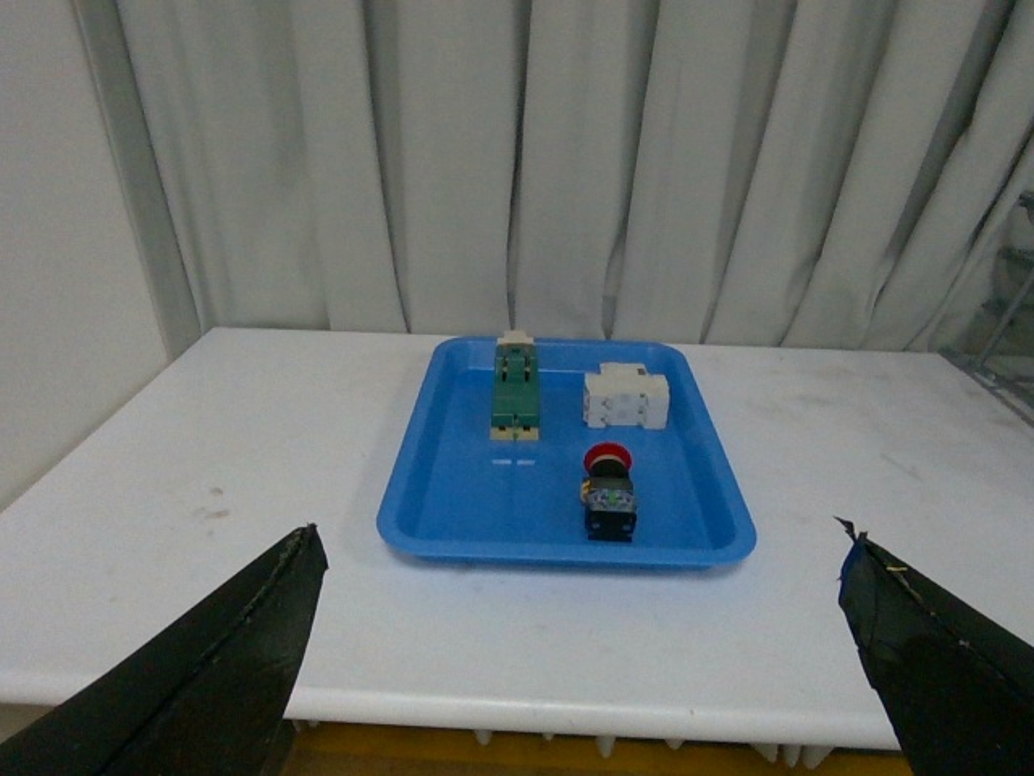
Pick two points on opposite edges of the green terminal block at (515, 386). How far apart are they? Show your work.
True span ~ 4.2 cm
Opposite edges: (493, 386), (538, 386)
Span in the image = 538 - 493 = 45 px
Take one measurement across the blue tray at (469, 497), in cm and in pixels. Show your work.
True span ~ 25.8 cm
Opposite edges: (402, 447), (726, 458)
Span in the image = sqrt((726 - 402)**2 + (458 - 447)**2) = 324 px
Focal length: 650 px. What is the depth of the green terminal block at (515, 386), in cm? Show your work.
Distance from the camera = focal length * true span / span in the image = 650 * 4.2 / 45 = 60.7 cm
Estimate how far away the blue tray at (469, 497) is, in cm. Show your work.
Distance from the camera = focal length * true span / span in the image = 650 * 25.8 / 324 = 51.8 cm
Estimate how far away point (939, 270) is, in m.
0.672
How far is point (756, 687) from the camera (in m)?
0.371
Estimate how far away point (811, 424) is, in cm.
61.4
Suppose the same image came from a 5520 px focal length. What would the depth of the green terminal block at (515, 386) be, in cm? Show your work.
Distance from the camera = focal length * true span / span in the image = 5520 * 4.2 / 45 = 515.2 cm
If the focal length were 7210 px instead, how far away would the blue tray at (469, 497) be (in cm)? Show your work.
Distance from the camera = focal length * true span / span in the image = 7210 * 25.8 / 324 = 574.1 cm
